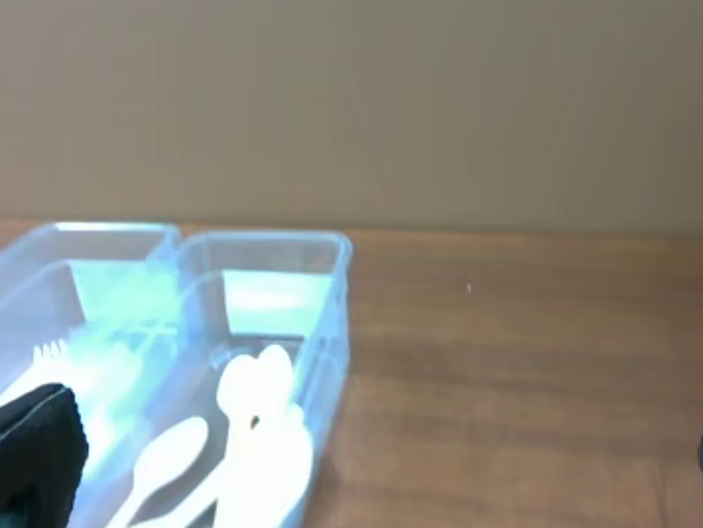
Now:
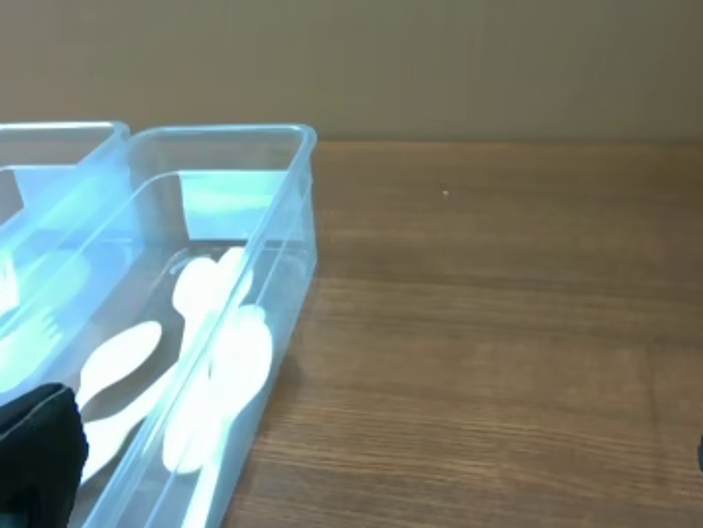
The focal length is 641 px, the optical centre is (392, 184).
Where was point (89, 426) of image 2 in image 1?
[145, 525]
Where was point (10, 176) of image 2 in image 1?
[68, 270]
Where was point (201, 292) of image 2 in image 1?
[243, 390]
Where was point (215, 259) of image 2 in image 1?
[254, 354]
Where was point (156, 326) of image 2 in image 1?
[202, 422]
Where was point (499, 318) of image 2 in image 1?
[520, 423]
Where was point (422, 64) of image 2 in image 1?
[447, 161]
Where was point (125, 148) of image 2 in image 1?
[177, 251]
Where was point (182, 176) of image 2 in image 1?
[225, 275]
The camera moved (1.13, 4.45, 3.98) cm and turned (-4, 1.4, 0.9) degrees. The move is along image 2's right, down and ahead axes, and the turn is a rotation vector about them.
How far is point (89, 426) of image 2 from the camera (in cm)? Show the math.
Same point in image 1: (145, 525)
Lens distortion: small
Without the rotation = (145, 525) rotated by (4, -1.4, -0.9) degrees = (141, 476)
Shift in x = 141 - 89 = 52 px
Pixels from centre = 141 - 392 = -251 px
Depth = (focal length * move right - pixels from centre * move ahead) / shift = (641 * 1.13 - (-251) * 3.98) / 52 = (724.33 - (-998.98)) / 52 = 1723.31 / 52 = 33.1 cm
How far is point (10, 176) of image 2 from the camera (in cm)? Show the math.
Same point in image 1: (68, 270)
Lens distortion: small
Without the rotation = (68, 270) rotated by (4, -1.4, -0.9) degrees = (52, 231)
Shift in y = 231 - 176 = 55 px
Pixels from centre = 231 - 184 = 47 px
Depth = (focal length * move down - pixels from centre * move ahead) / shift = (641 * 4.45 - 47 * 3.98) / 55 = (2852.45 - 187.06) / 55 = 2665.39 / 55 = 48.5 cm
